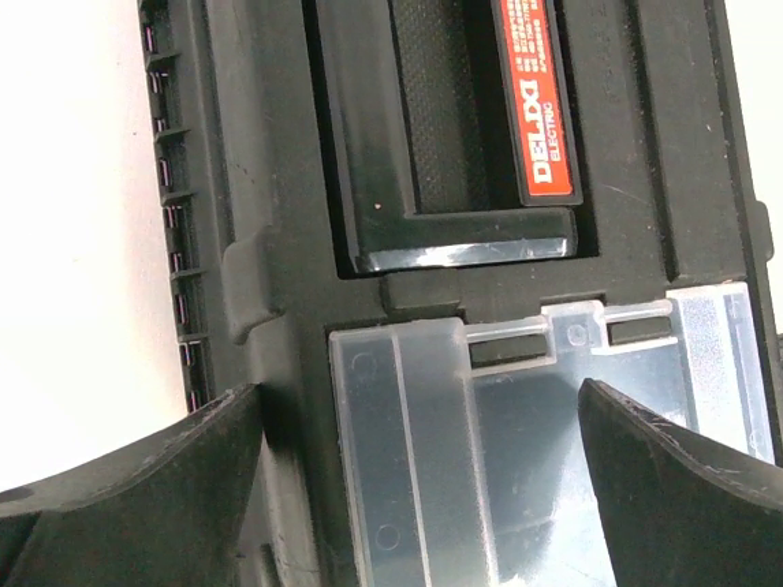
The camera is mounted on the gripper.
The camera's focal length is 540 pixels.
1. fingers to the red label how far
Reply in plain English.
Looks like 110 mm.
